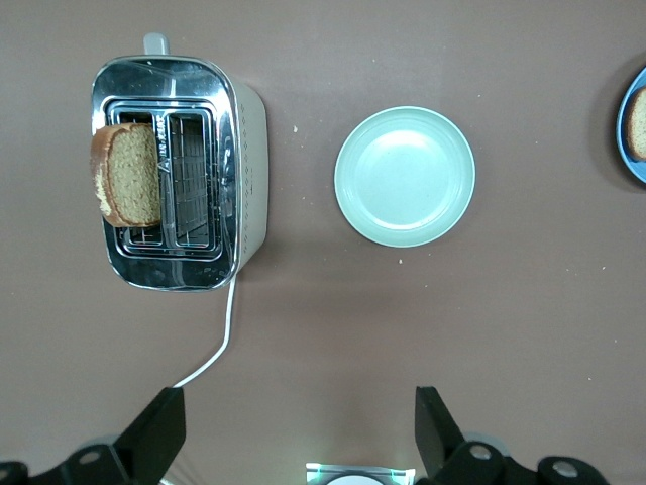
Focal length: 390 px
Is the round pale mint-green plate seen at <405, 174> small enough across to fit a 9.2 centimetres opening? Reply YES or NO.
NO.
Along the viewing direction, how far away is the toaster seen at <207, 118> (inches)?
Approx. 15.5 inches.
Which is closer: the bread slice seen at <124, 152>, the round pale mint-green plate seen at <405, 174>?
The bread slice.
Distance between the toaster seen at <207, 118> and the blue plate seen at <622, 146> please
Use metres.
Approx. 0.553 metres.
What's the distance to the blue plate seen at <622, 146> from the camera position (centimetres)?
Approx. 54.1 centimetres.
